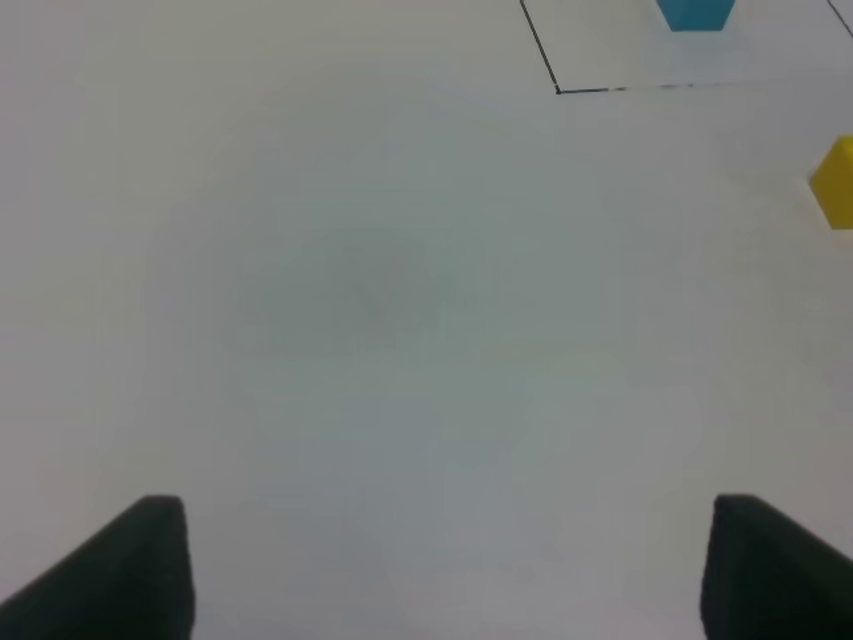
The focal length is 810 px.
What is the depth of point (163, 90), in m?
0.50
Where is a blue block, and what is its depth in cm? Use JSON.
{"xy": [695, 20], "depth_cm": 56.5}
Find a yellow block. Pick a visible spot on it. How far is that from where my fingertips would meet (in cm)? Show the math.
Where the fingertips would meet: at (455, 522), depth ≈ 12.4 cm
Yellow block: at (833, 176), depth ≈ 46.7 cm
Ahead = object depth - fingertip depth = 46.7 - 12.4 = 34.3 cm
Right of the fingertips ≈ 22.5 cm
Down from the fingertips ≈ -11.5 cm
Distance = √(ahead² + right² + down²) = √(34.3² + 22.5² + (-11.5)²) = 42.6 cm
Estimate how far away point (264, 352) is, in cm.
40.0
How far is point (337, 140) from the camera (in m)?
0.49
